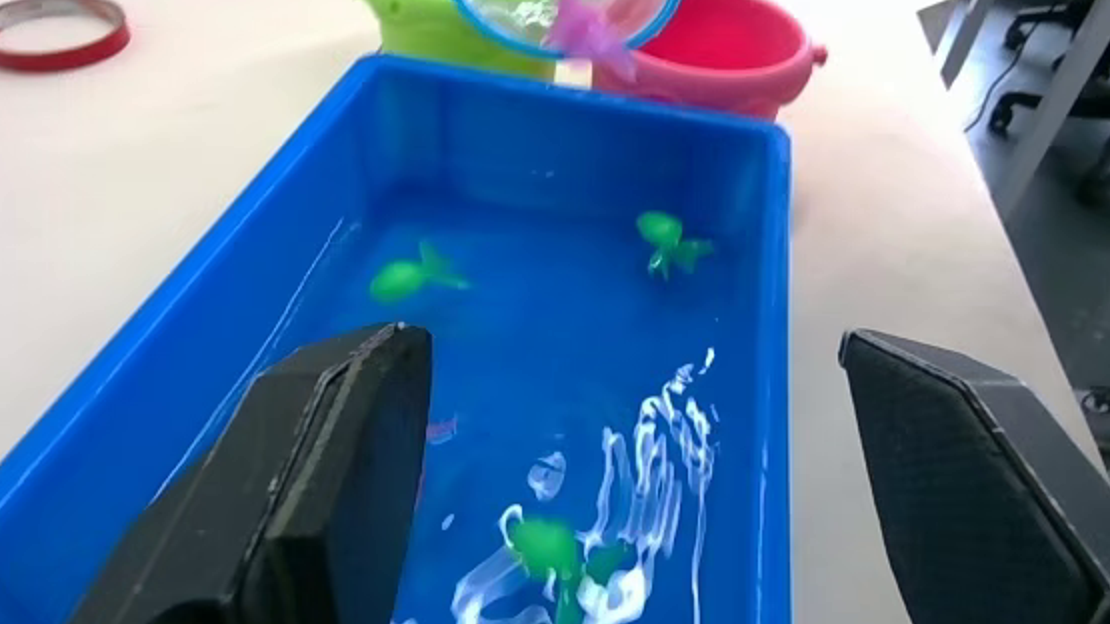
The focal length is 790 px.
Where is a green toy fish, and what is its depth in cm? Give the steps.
Location: (661, 227)
Edge pixels: (669, 214), (684, 271)
Size in the image = √((684 − 669)² + (271 − 214)²) = 59 px
True size ≈ 2.7 cm
Distance from the camera = focal length × true size / size in the image = 790 × 2.7 / 59 = 36.2 cm
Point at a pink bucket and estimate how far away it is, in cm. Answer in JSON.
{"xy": [731, 55], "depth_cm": 42.7}
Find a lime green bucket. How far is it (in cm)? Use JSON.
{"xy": [429, 37], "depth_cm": 34.0}
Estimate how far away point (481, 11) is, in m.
0.329
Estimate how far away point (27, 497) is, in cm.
18.2
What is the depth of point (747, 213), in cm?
34.4
